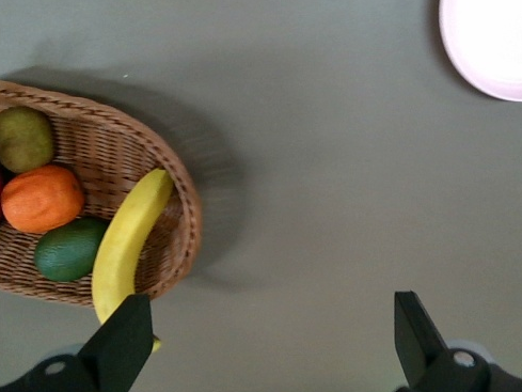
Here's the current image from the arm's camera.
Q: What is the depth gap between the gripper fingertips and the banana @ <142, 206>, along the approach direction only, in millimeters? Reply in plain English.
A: The forward offset of the banana @ <142, 206> from the gripper's fingertips along the tool axis is 278 millimeters.
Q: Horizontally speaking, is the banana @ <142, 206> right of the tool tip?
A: no
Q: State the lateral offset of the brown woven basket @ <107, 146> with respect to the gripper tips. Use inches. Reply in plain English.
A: The lateral shift required before the jaws line up with the brown woven basket @ <107, 146> is 8.1 inches left.
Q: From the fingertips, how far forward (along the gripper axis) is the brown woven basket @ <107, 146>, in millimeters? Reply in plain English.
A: The along-axis distance from the fingertips to the brown woven basket @ <107, 146> works out to 309 millimeters.
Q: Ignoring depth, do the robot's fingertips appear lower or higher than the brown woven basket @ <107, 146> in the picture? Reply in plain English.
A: The robot's fingertips are lower in the picture.
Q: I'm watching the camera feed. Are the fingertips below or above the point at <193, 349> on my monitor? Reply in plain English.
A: In the shot, the fingertips are above the point at <193, 349>.
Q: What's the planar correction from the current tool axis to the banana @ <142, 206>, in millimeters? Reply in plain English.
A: The in-plane displacement from the gripper axis to the banana @ <142, 206> amounts to 156 millimeters left and 34 millimeters down.
